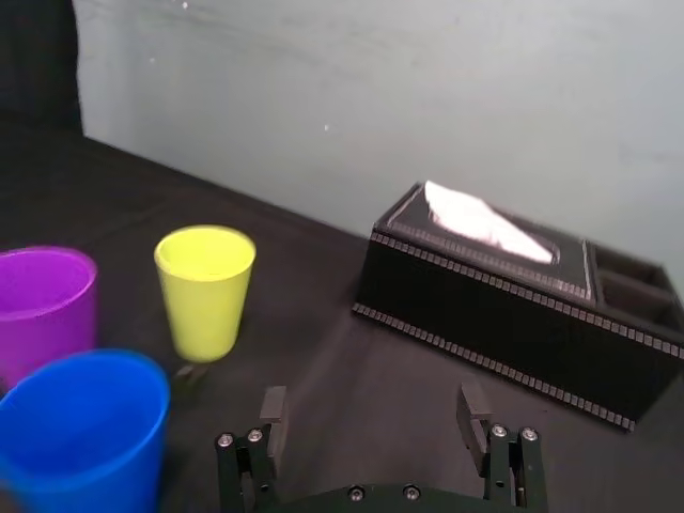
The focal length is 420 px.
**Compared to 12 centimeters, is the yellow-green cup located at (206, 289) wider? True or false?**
False.

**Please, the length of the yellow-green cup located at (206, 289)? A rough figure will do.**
Around 10 centimeters.

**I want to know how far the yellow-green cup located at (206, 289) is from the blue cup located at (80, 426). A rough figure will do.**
Around 10 centimeters.

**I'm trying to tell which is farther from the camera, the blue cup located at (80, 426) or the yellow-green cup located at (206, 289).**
The yellow-green cup.

